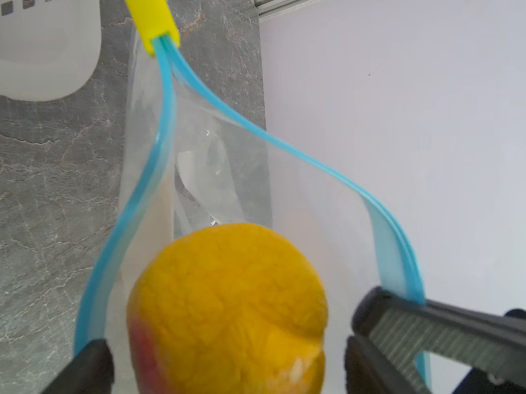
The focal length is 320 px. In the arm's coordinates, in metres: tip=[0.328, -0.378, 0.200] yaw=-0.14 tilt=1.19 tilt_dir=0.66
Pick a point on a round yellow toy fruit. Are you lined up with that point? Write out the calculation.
Round yellow toy fruit: pixel (227, 309)
Spot straight below the gripper: (219, 361)
Gap right in the picture: about -0.013 m (measured in the arm's xy plane; from this camera angle, the point appears right of the landing spot)
Gap up in the picture: about 0.014 m
Picture right, in the arm's axes = (cos(yaw), sin(yaw)) = (cos(-0.14), sin(-0.14)) = (0.990, -0.140)
Picture up, in the arm's axes = (-sin(yaw), cos(yaw)) = (0.140, 0.990)
Move = gap right * picture right + gap up * picture up = -0.013 * (0.990, -0.140) + 0.014 * (0.140, 0.990) = (-0.011, 0.016) m
Target = tip + move = (0.328, -0.378) + (-0.011, 0.016) = (0.317, -0.362) m
Distance to move = sqrt((-0.011)^2 + 0.016^2) = 0.019 m
Lined up (within 0.02 m)? 0.019 < 0.02, so yes
